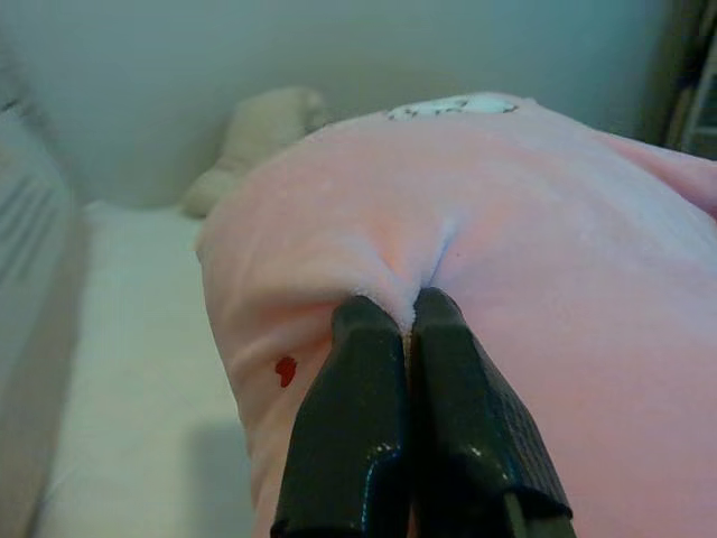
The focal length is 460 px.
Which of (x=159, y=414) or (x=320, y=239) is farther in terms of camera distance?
(x=159, y=414)

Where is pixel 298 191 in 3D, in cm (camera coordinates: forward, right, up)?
(14.5, -2.1, 2.6)

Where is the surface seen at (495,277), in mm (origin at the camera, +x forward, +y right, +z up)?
(117, 34, -1)

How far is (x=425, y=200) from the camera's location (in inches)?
5.04

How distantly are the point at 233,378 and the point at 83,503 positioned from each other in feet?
1.18

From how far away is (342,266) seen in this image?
0.10 meters

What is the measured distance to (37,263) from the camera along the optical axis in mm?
554

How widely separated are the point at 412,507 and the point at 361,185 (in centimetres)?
9.4

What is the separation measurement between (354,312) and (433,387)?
0.076 feet

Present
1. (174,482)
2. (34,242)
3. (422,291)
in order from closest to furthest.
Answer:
1. (422,291)
2. (174,482)
3. (34,242)

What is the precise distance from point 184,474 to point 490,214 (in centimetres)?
40.0

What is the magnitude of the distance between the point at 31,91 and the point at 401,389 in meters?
1.21

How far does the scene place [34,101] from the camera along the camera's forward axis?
969 millimetres

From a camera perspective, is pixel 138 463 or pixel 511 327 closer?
pixel 511 327

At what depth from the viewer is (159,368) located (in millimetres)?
557

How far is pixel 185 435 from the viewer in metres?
0.46

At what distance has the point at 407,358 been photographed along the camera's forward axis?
82 mm

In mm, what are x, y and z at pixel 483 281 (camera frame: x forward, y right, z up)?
(116, 31, -2)

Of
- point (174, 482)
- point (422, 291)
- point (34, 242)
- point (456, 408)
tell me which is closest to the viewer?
point (456, 408)

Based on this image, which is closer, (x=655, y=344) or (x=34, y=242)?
(x=655, y=344)

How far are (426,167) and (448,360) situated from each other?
0.09 meters

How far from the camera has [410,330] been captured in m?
0.09

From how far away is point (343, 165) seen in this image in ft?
0.49
